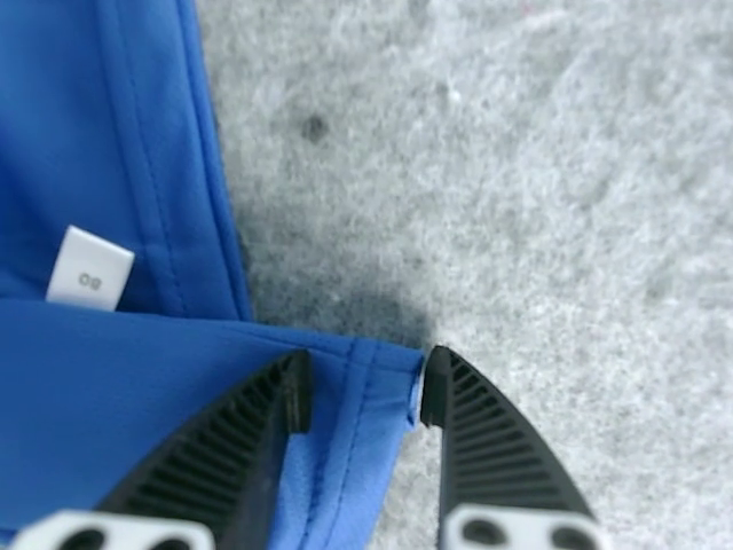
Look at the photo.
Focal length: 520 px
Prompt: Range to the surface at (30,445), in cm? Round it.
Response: 13cm.

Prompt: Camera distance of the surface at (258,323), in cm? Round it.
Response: 15cm.

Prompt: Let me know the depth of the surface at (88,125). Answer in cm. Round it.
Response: 14cm.

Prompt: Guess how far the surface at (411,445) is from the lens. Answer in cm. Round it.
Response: 15cm.

